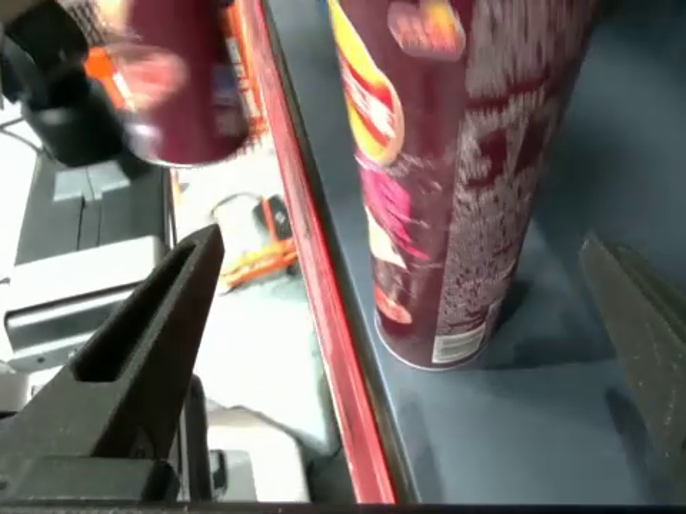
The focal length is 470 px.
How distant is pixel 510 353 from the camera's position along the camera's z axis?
251 mm

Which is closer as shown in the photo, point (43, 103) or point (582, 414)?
point (582, 414)

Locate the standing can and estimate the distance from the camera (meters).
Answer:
[460,214], 0.134 meters

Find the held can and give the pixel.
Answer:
[182,86]

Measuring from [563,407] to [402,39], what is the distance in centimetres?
20.8

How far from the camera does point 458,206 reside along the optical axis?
5.15 inches

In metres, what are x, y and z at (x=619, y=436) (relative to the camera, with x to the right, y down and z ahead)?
(0.134, 0.087, 0.219)

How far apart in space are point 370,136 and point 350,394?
17.1cm

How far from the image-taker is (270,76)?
42.5 centimetres

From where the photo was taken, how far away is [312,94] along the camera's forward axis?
1.312 ft

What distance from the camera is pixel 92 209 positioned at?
0.495 meters

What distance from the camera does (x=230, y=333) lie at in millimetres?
1308

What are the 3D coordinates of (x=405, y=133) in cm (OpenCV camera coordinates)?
(1.5, -3.0, 11.4)

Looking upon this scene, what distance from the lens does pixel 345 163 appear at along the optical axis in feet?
1.142

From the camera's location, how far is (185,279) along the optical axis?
10.0 centimetres

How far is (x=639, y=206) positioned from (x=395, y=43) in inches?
10.68

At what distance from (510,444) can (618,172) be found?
0.674 feet

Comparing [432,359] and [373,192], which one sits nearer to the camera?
[373,192]

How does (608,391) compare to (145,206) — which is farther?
(145,206)
